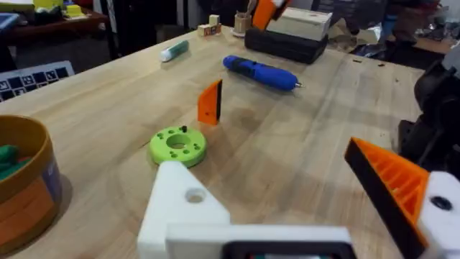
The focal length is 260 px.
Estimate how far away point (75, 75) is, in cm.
61.8
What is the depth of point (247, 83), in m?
0.650
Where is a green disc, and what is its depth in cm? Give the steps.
Position in the image: (177, 143)
Edge pixels: (150, 142), (206, 149)
Apparent span = √((206 − 150)² + (149 − 142)²) = 56 px
True span ≈ 8.8 cm
Depth = focal length × true span ÷ apparent span = 260 × 8.8 ÷ 56 = 40.9 cm
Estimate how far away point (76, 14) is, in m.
1.400
